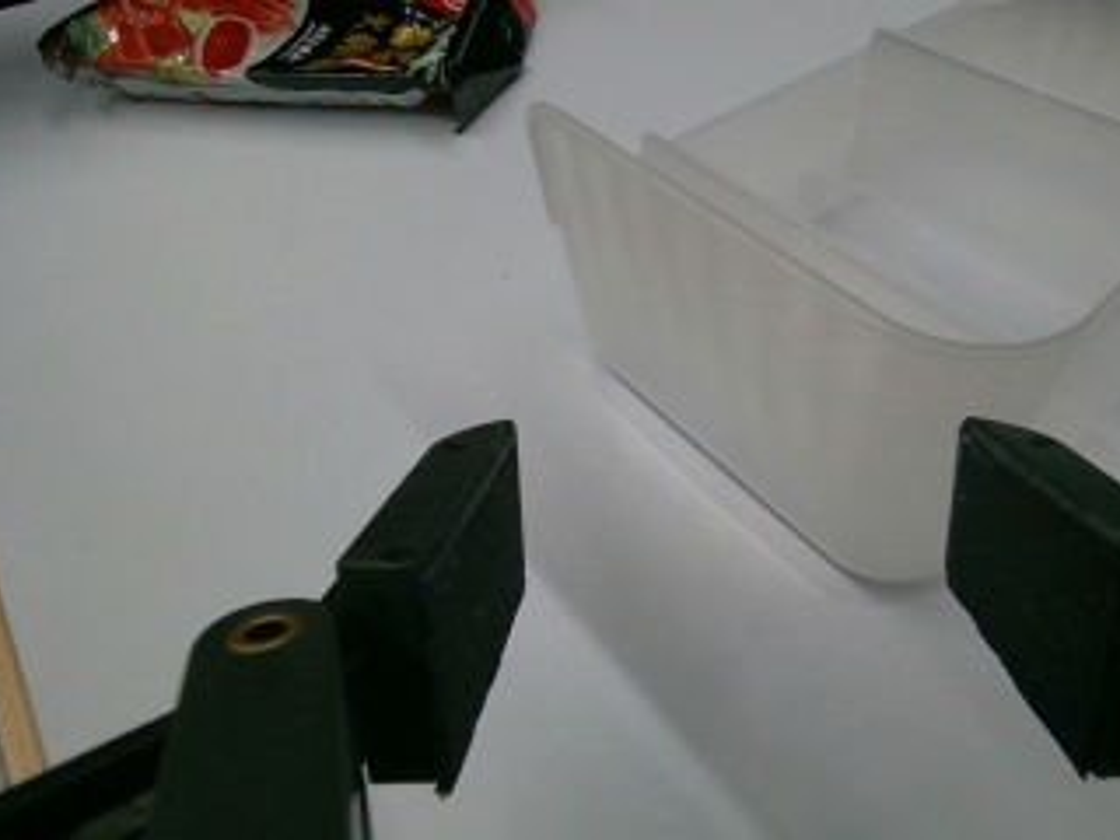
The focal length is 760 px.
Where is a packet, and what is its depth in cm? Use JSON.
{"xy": [281, 43], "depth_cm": 36.1}
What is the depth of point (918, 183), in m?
0.27
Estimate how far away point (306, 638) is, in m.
0.06
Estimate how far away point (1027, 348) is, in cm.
11.3
